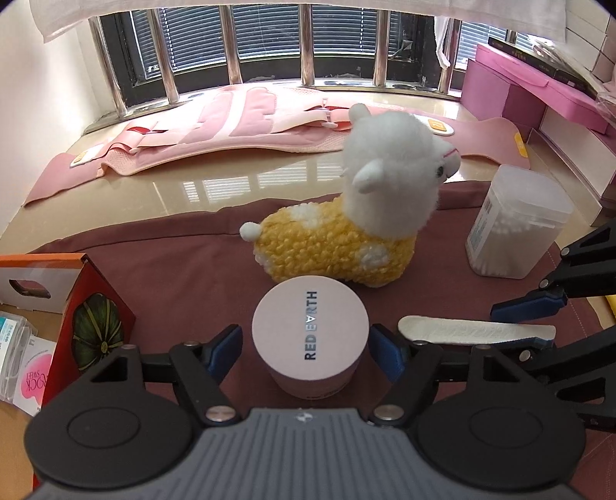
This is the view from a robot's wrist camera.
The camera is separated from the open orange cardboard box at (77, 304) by 12 centimetres.
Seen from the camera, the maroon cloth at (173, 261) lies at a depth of 21 centimetres.
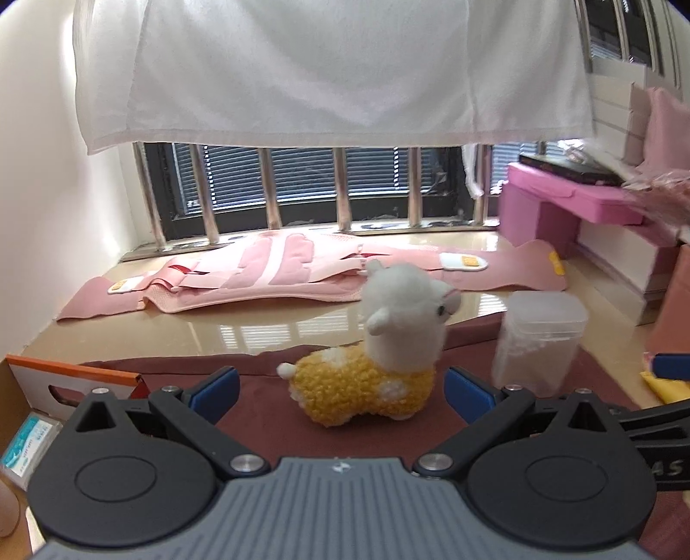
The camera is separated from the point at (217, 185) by 66 centimetres.
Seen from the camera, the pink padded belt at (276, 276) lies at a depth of 45 centimetres.
